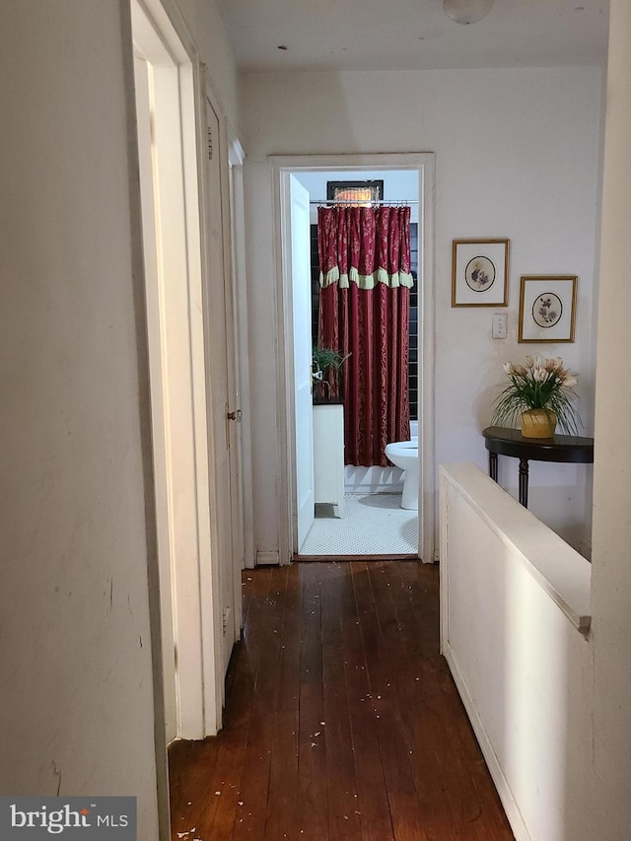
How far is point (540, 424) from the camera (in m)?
3.395
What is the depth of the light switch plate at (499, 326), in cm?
364.8
